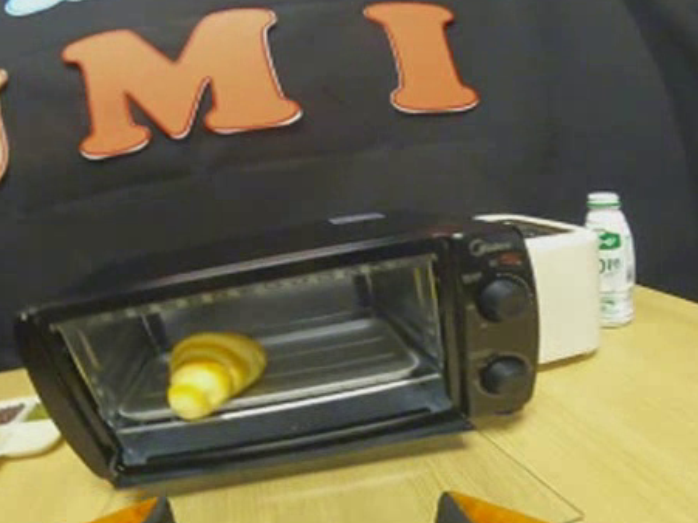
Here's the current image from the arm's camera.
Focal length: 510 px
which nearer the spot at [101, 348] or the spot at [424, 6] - The spot at [101, 348].
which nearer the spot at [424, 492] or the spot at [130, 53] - The spot at [424, 492].
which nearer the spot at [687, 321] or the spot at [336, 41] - The spot at [687, 321].
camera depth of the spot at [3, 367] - 820 mm.
